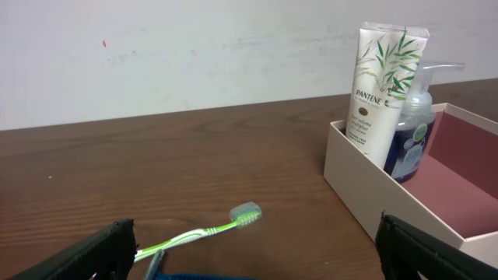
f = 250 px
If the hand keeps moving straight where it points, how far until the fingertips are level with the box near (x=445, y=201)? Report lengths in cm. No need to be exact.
19cm
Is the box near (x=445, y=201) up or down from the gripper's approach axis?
down
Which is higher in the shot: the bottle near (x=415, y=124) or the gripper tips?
the bottle near (x=415, y=124)
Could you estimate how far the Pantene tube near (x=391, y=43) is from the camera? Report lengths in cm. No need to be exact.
24cm
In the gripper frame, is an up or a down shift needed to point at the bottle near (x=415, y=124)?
down
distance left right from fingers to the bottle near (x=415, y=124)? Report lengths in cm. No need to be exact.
right 20cm
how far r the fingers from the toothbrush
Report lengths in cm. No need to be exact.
23cm
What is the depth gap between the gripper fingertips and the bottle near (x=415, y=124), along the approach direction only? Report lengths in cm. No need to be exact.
21cm
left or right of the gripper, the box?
right
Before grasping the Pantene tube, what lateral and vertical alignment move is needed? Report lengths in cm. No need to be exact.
right 13cm, up 5cm
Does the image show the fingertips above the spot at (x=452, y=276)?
yes
